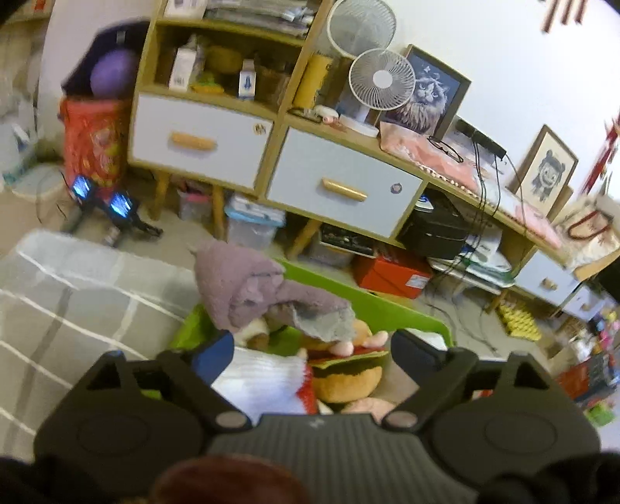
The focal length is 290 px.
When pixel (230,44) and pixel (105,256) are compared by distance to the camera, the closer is pixel (105,256).
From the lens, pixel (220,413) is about 6.1 centimeters away.
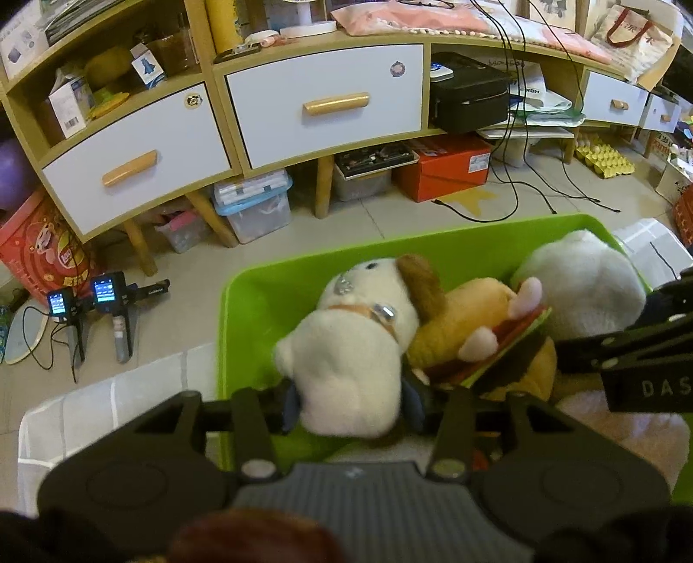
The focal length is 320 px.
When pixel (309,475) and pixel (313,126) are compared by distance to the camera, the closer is pixel (309,475).
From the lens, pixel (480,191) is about 80.0 centimeters away.
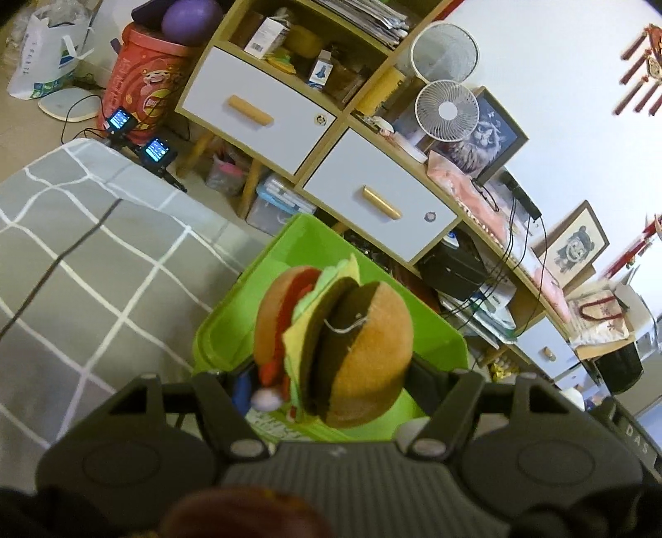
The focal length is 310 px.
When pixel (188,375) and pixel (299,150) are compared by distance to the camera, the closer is pixel (188,375).
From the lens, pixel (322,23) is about 63.1 centimeters away.
